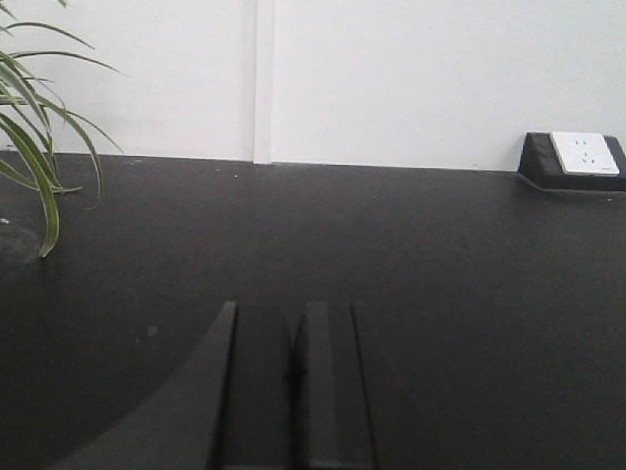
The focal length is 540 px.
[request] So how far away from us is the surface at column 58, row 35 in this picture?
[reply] Estimated at 31.0 inches.
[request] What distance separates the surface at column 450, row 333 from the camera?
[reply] Its depth is about 18.0 inches.
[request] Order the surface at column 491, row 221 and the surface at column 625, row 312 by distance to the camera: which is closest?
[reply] The surface at column 625, row 312, it seems.
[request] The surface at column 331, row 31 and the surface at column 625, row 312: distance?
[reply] The distance is about 21.5 inches.
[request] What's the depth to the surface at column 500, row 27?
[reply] I'd estimate 32.6 inches.
